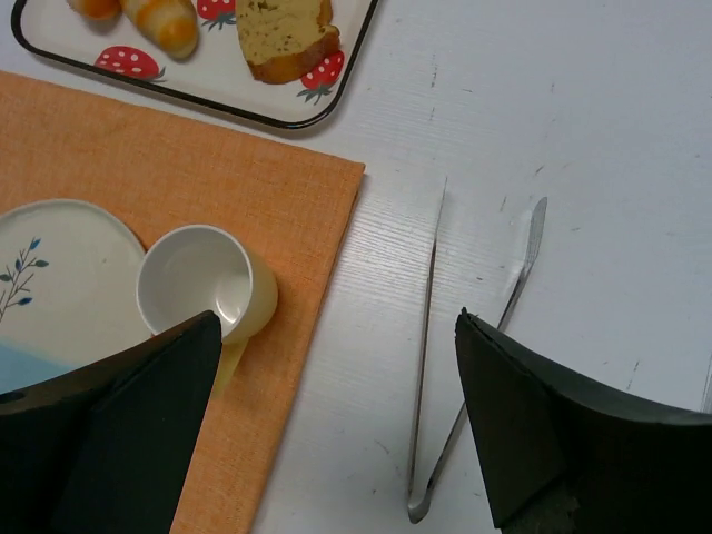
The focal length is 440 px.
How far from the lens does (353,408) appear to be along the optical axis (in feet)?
1.193

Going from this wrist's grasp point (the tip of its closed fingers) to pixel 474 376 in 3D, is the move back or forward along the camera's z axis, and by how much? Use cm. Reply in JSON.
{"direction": "back", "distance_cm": 2.2}

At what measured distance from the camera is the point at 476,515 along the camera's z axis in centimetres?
34.3

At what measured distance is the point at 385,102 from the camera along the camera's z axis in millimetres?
400

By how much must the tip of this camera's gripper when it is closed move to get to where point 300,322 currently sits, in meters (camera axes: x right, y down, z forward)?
(-0.040, 0.024, 0.215)

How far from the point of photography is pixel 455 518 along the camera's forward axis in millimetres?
344

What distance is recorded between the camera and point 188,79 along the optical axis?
0.419 m

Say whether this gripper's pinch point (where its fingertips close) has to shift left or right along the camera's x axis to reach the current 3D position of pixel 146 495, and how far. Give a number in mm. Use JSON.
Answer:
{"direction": "left", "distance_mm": 41}

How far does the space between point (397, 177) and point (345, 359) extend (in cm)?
16.7

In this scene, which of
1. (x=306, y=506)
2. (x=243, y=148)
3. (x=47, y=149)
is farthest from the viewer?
(x=47, y=149)

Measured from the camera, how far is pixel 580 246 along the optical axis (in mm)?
366

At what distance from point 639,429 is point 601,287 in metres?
0.348

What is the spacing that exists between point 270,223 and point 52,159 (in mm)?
228

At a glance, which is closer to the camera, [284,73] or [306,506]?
[306,506]

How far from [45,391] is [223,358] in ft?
0.852

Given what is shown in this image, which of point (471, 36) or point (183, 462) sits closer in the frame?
point (183, 462)

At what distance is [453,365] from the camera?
361 millimetres

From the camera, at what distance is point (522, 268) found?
0.366 metres

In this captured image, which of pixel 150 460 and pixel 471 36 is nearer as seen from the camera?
pixel 150 460

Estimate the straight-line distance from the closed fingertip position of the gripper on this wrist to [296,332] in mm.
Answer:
221

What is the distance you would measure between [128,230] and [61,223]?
7.2cm

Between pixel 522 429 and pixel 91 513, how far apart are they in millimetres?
85

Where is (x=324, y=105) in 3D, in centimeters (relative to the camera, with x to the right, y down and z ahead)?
(-2.9, -15.5, 40.0)

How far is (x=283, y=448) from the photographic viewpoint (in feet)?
1.195

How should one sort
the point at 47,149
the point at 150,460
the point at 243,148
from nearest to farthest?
the point at 150,460 < the point at 243,148 < the point at 47,149

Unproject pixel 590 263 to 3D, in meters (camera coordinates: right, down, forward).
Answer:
(0.196, -0.009, 0.363)

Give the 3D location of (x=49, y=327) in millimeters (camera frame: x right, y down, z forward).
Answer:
(-276, 48, 387)
